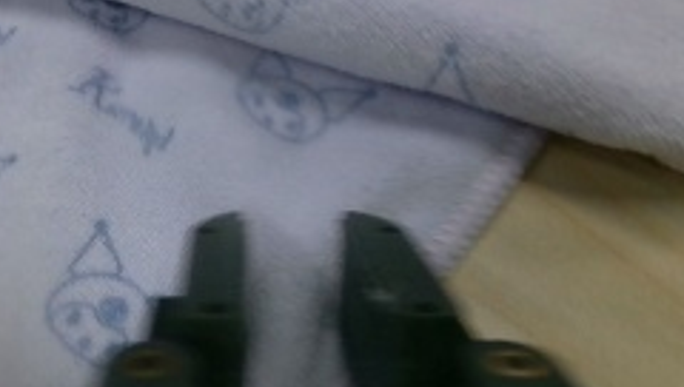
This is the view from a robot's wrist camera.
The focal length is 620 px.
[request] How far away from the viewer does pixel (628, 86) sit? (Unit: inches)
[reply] 4.7in.
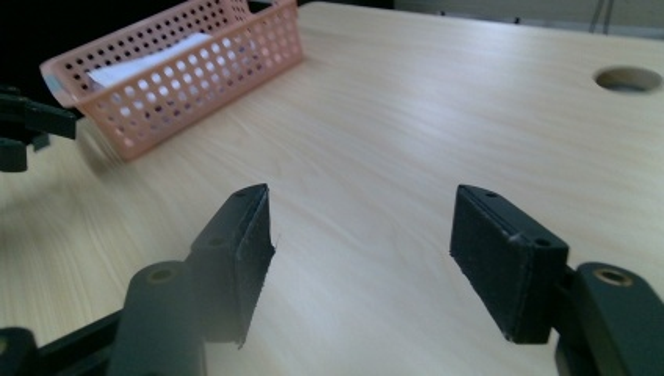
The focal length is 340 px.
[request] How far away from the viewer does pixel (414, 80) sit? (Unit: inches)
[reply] 15.1in.
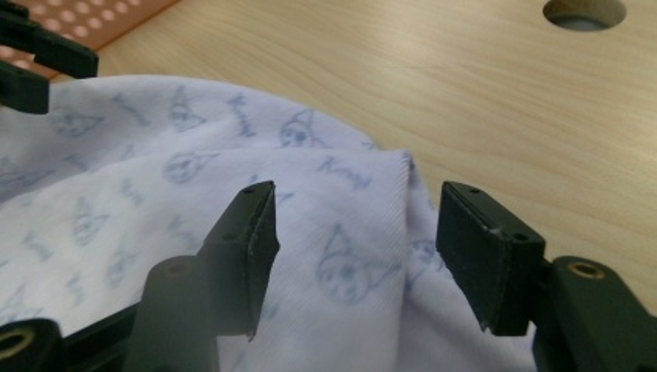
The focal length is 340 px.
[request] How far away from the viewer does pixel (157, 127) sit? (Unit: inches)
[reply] 8.9in.
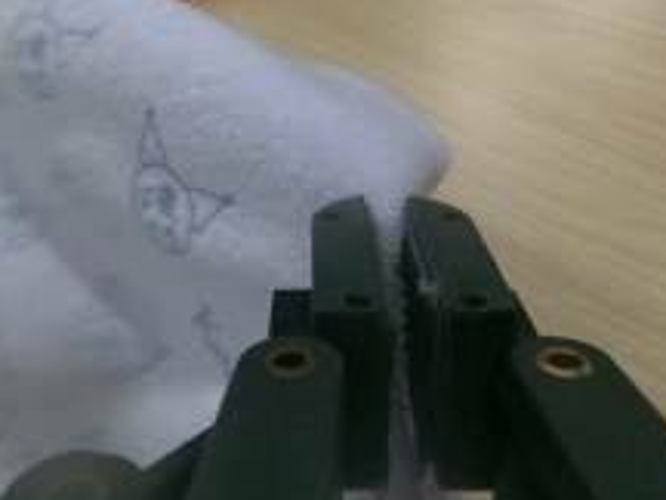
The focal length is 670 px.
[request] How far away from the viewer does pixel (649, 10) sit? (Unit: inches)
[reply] 16.4in.
